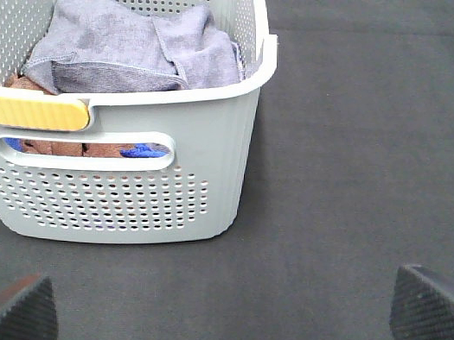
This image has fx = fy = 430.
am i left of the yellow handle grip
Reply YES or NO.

NO

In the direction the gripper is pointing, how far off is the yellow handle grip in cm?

16 centimeters

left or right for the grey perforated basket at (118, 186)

left

